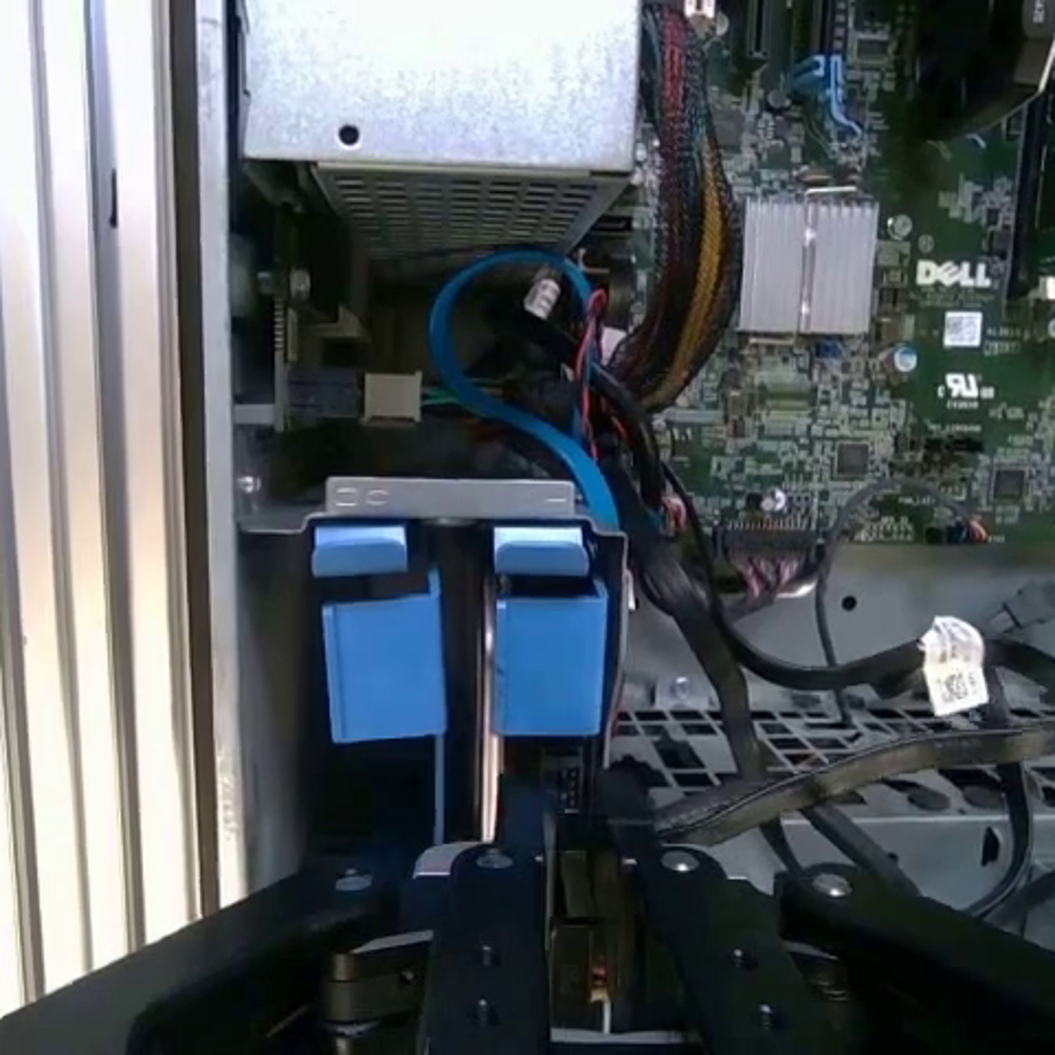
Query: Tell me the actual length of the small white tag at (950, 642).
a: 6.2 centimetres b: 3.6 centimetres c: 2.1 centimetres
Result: c
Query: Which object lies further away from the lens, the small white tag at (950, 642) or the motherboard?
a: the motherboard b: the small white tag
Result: a
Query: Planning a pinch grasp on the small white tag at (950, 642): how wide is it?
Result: 1.3 centimetres
